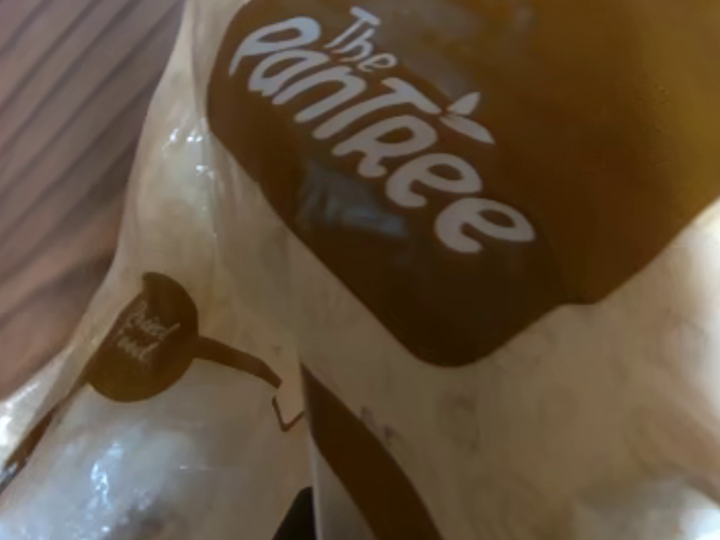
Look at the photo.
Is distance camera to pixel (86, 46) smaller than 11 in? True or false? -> true
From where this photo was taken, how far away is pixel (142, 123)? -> approximately 6.4 in
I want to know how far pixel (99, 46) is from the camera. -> approximately 6.2 in
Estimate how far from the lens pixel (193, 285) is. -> approximately 6.6 in
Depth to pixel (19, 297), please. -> approximately 6.9 in
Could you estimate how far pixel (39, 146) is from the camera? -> approximately 6.5 in
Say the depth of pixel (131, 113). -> approximately 6.4 in
